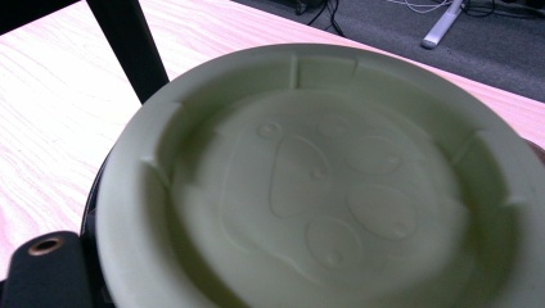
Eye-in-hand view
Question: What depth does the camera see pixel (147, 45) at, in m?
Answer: 0.174 metres

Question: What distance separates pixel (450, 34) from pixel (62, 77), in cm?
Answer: 166.1 centimetres

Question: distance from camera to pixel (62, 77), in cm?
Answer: 29.2 centimetres

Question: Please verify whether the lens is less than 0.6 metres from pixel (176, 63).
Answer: Yes

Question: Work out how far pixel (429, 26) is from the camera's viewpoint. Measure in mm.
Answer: 1441 millimetres

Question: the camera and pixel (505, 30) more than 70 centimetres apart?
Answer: Yes

